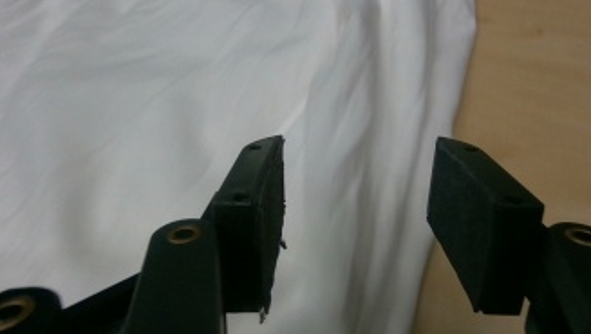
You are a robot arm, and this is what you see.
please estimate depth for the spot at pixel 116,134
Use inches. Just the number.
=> 8.8
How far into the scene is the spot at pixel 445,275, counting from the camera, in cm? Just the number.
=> 15.6
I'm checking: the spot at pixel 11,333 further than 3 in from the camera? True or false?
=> false
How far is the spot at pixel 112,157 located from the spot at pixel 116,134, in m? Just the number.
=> 0.018
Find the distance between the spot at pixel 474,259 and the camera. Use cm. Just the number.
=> 7.7
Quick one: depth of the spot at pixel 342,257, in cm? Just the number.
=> 15.7
